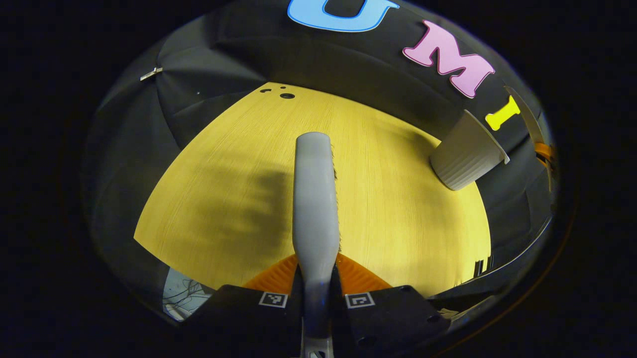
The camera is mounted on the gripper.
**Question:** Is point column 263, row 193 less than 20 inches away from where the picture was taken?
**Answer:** Yep

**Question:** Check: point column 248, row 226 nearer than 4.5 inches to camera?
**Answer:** Nope

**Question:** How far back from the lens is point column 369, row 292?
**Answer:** About 2.6 inches

